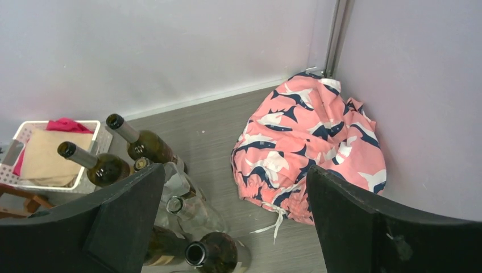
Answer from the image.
### If this image were rotated 180 degrees, which side of the gripper would the wine bottle at pixel (x=107, y=169) be on, left or right?
right

### Suppose a hand presses on the camera-view left side of the labelled bottle at pixel (x=146, y=145) and shoves it sideways; will the labelled bottle at pixel (x=146, y=145) go away from the gripper or toward the gripper?
toward the gripper

